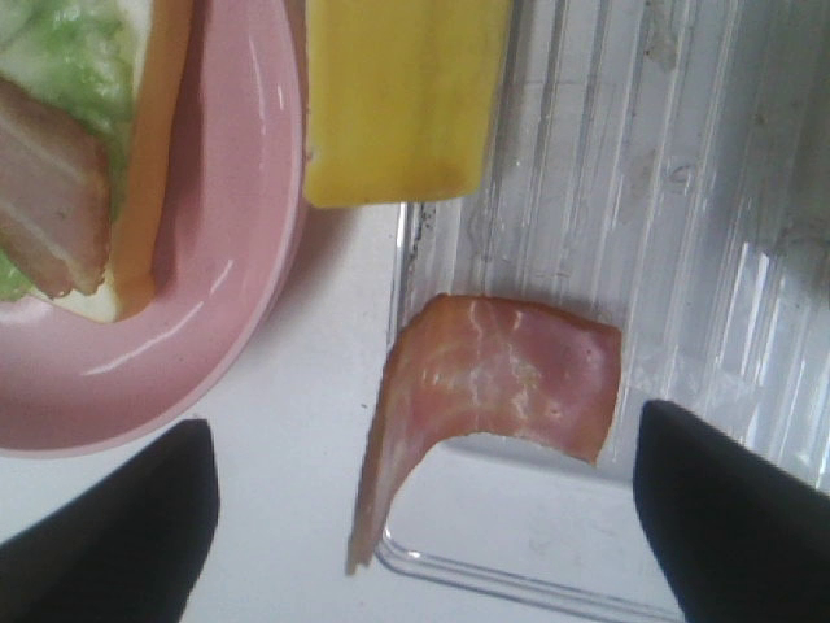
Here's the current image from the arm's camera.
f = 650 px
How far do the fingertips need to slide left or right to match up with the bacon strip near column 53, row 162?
left by 9.2 cm

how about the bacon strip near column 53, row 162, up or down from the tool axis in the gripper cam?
up

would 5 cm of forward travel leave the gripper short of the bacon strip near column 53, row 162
yes

